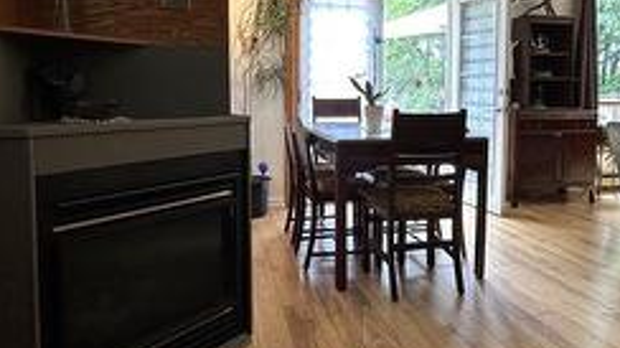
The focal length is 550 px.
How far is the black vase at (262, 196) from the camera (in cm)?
427.3
